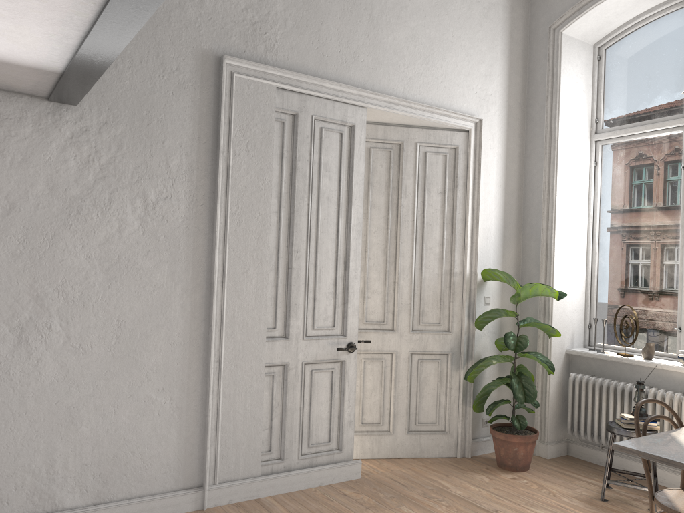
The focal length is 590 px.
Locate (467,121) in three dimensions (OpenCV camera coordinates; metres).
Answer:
(1.07, -1.20, 5.08)

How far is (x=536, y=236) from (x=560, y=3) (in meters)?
2.07

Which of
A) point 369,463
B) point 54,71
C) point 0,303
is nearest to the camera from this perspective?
point 54,71

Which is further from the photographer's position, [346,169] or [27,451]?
[346,169]

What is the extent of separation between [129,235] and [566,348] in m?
3.82

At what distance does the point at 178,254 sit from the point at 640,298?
3.83 meters

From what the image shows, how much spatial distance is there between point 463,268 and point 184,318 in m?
2.48

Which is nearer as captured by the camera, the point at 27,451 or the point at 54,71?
the point at 54,71

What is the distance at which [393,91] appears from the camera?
15.3 ft

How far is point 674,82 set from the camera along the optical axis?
4.88 meters

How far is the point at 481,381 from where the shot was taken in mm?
5220

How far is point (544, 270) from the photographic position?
17.2 ft

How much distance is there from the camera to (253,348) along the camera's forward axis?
401 cm

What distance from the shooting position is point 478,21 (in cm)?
516

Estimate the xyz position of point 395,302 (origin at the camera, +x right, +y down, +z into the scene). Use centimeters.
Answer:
(45, 35, 500)

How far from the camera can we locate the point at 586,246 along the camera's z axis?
5.44 m

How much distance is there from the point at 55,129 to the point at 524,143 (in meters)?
3.97

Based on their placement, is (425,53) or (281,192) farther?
(425,53)

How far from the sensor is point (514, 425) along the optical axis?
4.71m

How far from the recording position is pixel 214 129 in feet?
12.6

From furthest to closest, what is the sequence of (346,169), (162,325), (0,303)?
1. (346,169)
2. (162,325)
3. (0,303)

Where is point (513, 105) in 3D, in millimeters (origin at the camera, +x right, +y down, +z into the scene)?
(1565, -1422, 5410)

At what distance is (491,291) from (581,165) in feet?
4.64
